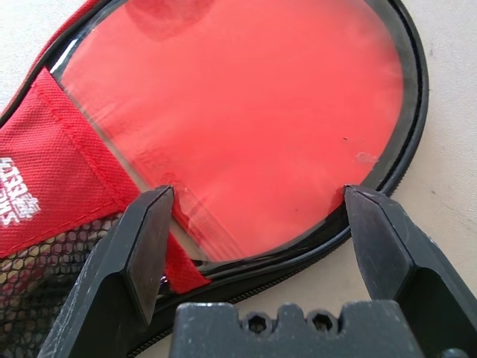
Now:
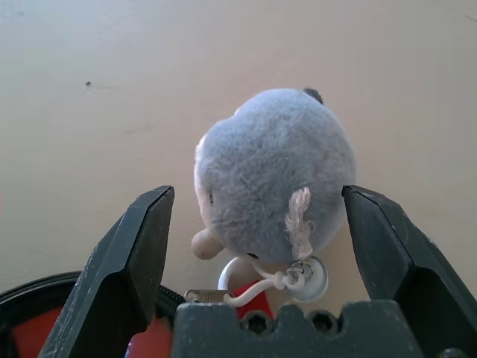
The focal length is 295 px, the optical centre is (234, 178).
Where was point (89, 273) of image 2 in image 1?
on the gripper
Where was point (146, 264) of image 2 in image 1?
on the gripper
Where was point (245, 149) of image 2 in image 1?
out of view
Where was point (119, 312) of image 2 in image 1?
on the gripper
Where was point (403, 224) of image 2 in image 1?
on the gripper
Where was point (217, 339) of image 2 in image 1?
on the gripper
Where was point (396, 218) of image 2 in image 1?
on the gripper
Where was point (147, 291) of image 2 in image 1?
on the gripper
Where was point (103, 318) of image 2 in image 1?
on the gripper
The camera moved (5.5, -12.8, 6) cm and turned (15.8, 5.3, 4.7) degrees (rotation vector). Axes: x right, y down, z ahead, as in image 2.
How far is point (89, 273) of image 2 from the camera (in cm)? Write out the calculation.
Match in image 1: it moves with the camera, so can't triangulate
Estimated depth ~ 7.2 cm
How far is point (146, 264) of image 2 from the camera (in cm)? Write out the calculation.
Match in image 1: it moves with the camera, so can't triangulate
Estimated depth ~ 8.5 cm
